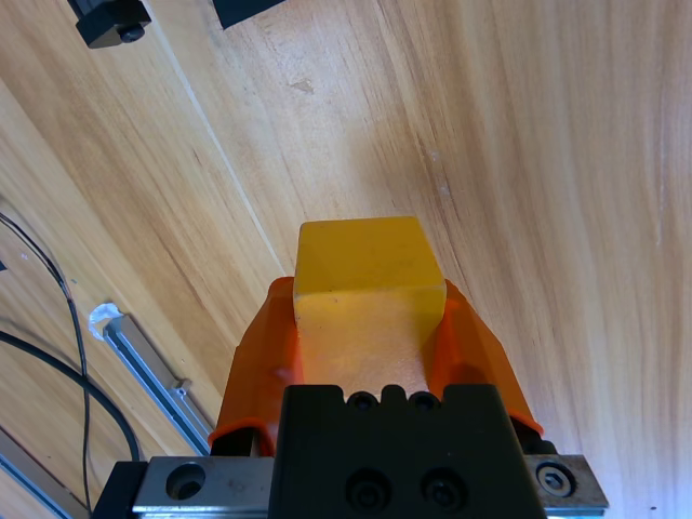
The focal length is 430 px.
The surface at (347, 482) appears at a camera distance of 0.065 m.
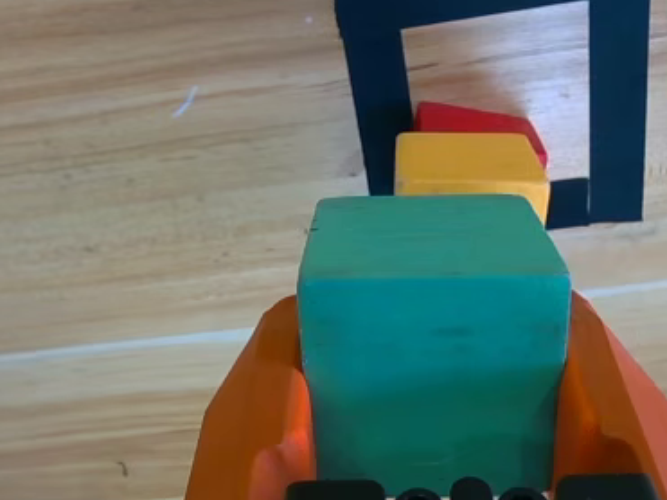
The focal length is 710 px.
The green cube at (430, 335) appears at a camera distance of 0.111 m.
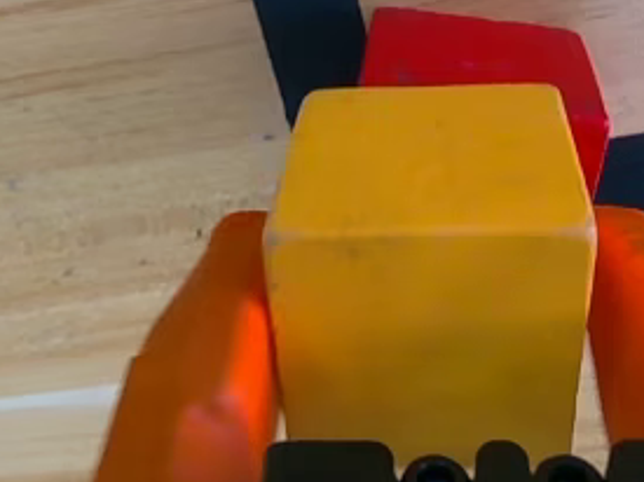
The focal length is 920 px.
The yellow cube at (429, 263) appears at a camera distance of 0.114 m.
